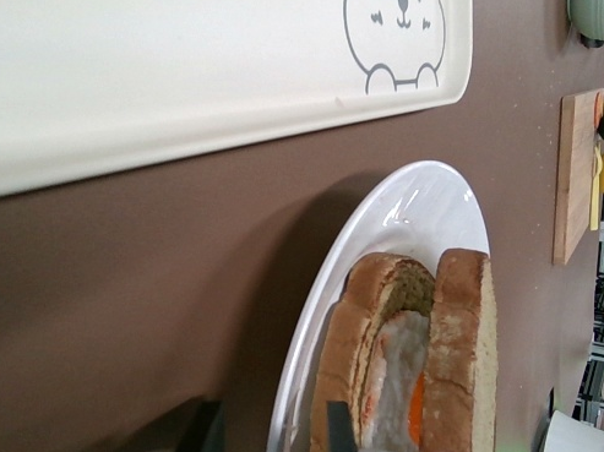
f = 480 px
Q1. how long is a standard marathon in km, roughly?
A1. About 42.2 km

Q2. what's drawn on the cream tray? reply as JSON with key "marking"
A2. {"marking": "simple grey line drawing of a cartoon animal"}

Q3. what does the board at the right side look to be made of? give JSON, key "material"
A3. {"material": "wood"}

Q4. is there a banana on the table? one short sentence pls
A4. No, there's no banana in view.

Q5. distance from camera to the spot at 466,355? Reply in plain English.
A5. The distance between the camera and the spot at 466,355 comes out to 17.1 centimetres.

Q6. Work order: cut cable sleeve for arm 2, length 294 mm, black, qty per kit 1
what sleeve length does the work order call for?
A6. 294 mm

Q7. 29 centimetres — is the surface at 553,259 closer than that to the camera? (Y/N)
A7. N

